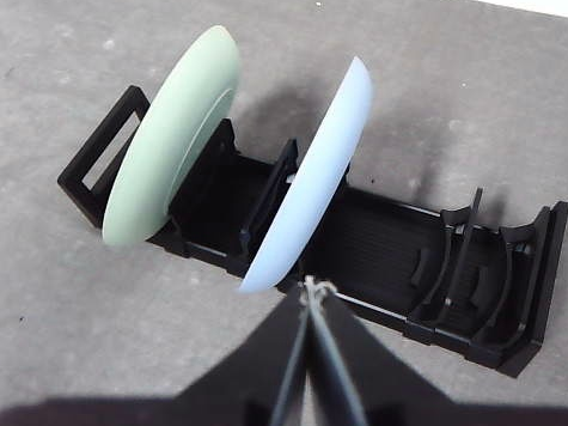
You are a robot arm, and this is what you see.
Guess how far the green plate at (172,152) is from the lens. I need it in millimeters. Maybe 376 mm.
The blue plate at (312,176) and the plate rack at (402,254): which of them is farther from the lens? The plate rack is more distant.
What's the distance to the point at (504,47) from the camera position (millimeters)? 581 mm or so.
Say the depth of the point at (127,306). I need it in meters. Roughly 0.485 m from the viewpoint.
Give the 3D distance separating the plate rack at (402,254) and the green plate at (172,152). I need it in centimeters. Best guess: 21.7 cm.
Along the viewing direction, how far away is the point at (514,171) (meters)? Somewhere near 0.503 m.
